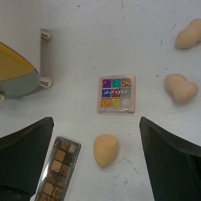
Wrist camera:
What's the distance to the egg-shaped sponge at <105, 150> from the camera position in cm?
The camera's distance to the egg-shaped sponge at <105, 150> comes out to 26.0cm.
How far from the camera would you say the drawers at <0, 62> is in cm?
Relative to the camera, the drawers at <0, 62> sit at a depth of 23.7cm.
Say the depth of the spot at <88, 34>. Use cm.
From where the picture was taken, the spot at <88, 34> is about 37.4cm away.
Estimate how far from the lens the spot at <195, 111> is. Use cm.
Along the camera's viewing axis, the spot at <195, 111> is 26.9cm out.
